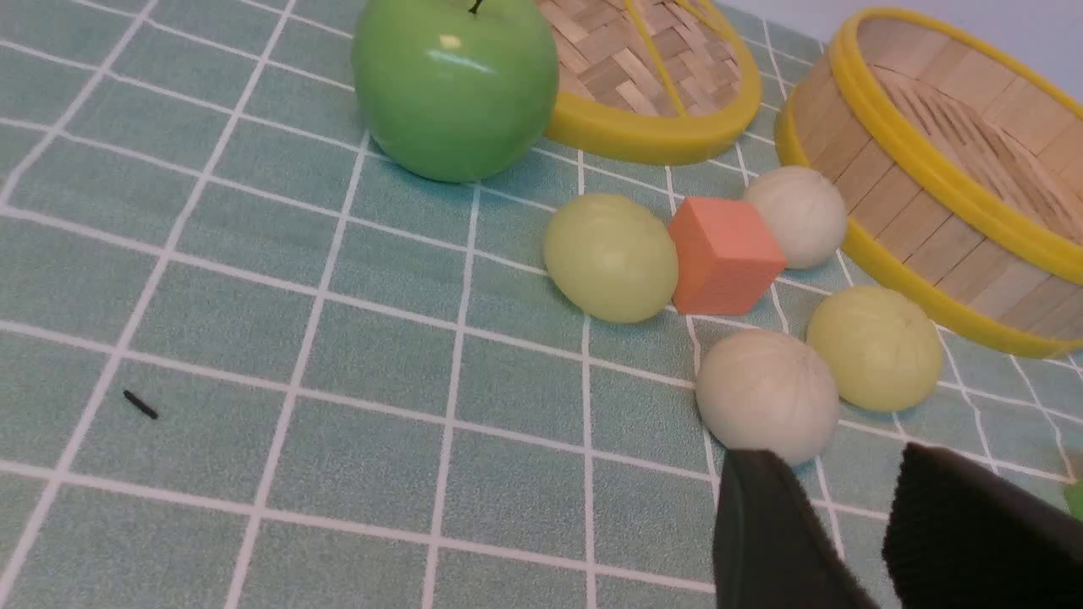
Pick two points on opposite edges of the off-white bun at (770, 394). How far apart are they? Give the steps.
Actual size: about 5.2 cm
Endpoints: (697, 375), (839, 412)
Apparent size = sqrt((839 - 697)^2 + (412 - 375)^2) = 147 px
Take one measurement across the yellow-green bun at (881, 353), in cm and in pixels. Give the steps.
Actual size: about 5.5 cm
Endpoints: (843, 290), (914, 405)
Apparent size = sqrt((914 - 843)^2 + (405 - 290)^2) = 135 px
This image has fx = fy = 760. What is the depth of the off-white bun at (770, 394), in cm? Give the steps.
Distance from the camera = focal length * actual size / apparent size = 760 * 5.2 / 147 = 26.9 cm
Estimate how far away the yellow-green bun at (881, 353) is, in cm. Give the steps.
Distance from the camera = focal length * actual size / apparent size = 760 * 5.5 / 135 = 31.0 cm
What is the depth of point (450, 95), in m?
0.270
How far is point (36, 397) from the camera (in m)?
0.202
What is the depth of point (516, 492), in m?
0.238
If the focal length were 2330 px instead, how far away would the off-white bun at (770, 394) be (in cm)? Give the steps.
Distance from the camera = focal length * actual size / apparent size = 2330 * 5.2 / 147 = 82.4 cm
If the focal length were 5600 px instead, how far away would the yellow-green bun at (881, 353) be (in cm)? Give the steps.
Distance from the camera = focal length * actual size / apparent size = 5600 * 5.5 / 135 = 228.1 cm
